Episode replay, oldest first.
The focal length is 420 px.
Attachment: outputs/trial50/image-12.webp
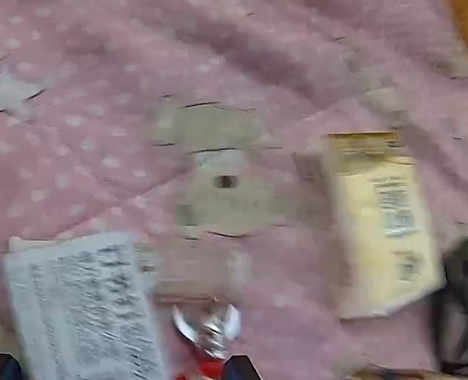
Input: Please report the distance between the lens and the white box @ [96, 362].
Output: 100mm
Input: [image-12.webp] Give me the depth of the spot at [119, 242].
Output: 114mm
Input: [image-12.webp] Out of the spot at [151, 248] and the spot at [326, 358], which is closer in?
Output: the spot at [151, 248]
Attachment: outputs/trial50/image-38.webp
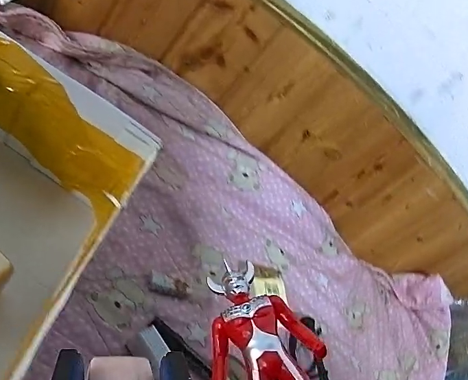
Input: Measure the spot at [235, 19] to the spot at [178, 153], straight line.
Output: 187mm
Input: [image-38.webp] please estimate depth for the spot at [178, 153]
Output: 532mm
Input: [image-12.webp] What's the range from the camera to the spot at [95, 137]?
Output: 145mm
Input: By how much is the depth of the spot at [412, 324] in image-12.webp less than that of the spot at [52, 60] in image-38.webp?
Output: 288mm
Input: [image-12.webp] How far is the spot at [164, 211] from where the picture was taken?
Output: 149mm
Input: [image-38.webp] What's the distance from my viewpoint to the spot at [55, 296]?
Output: 328mm
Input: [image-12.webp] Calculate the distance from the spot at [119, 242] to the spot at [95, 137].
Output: 50mm
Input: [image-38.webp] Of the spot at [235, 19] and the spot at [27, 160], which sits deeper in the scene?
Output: the spot at [235, 19]
